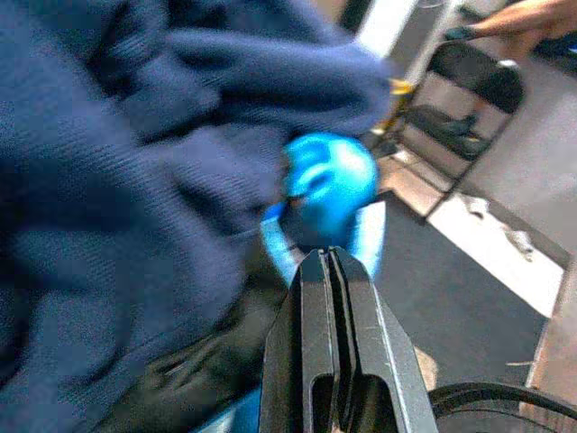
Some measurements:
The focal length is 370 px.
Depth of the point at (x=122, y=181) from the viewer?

I'd say 8.0 cm.

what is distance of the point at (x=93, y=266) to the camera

8.9 cm or so.

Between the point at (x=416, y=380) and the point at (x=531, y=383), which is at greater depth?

Looks like the point at (x=531, y=383).

